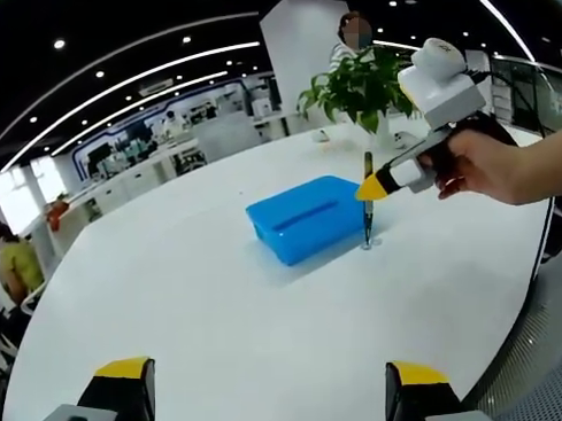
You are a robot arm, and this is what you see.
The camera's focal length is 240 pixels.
Could you estimate how far the white counter near x=235, y=314 is from the camera? [centimetres]
Answer: 25.6
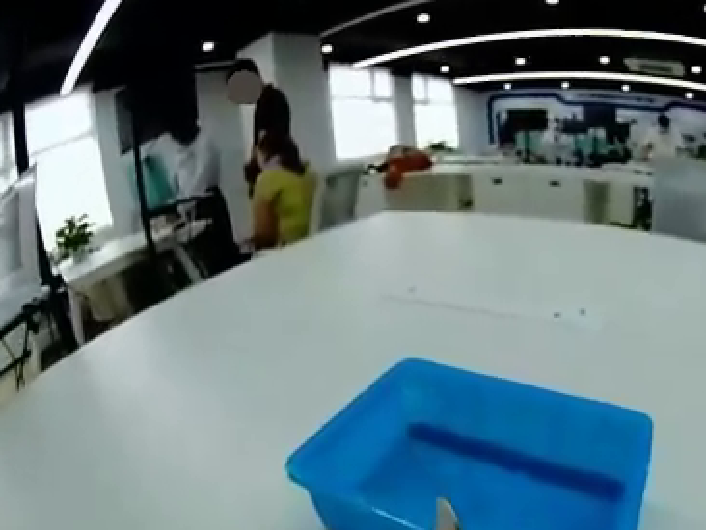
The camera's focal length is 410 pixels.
Could you estimate how far pixel x=162, y=182 is from the camera? [centimetres]
Answer: 159.9
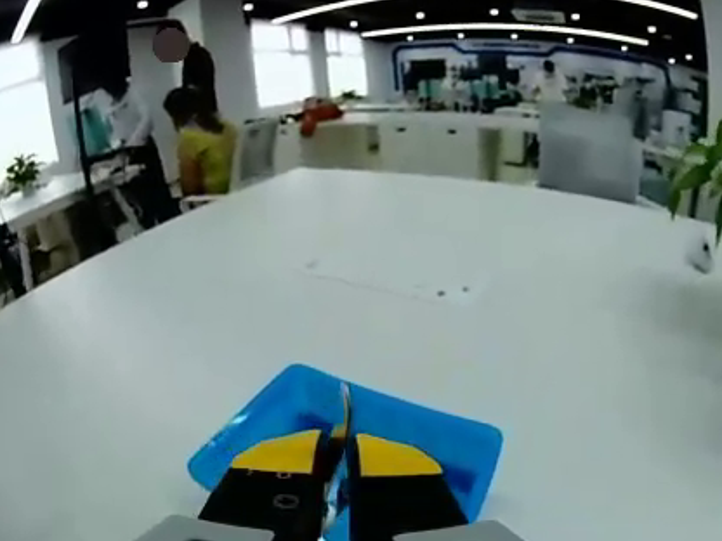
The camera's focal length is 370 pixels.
Could you estimate how far the container near x=462, y=449 is from the camera? [centimetres]
Answer: 22.2
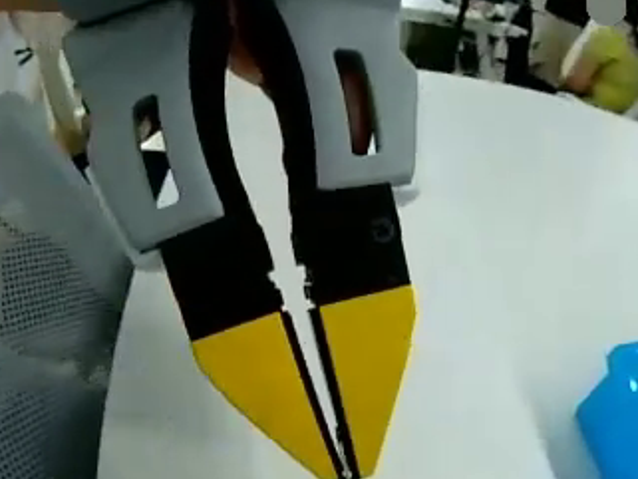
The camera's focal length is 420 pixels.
Could you estimate how far pixel x=406, y=410 is from the camera? [centimetres]
Answer: 18.9
